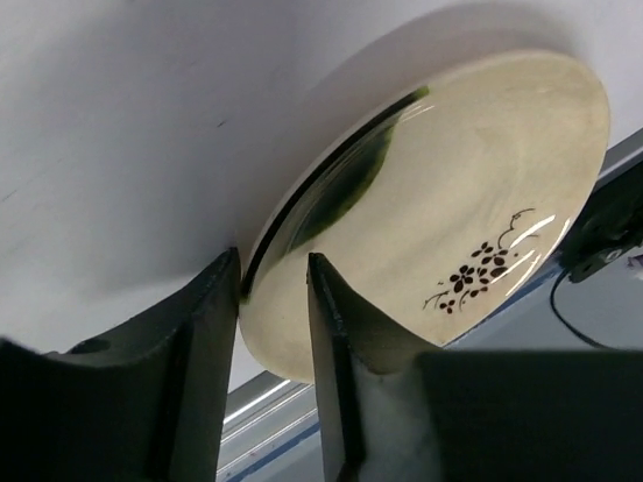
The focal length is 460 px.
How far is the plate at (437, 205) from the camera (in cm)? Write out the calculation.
Actual span ~ 15.3 cm
Opposite edges: (254, 357), (595, 78)
Span in the image = sqrt((595 - 254)**2 + (357 - 78)**2) = 441 px
Depth = focal length * actual span / span in the image = 460 * 15.3 / 441 = 16.0 cm
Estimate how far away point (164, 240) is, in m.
0.134
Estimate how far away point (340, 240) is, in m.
0.163
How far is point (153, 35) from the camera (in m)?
0.098
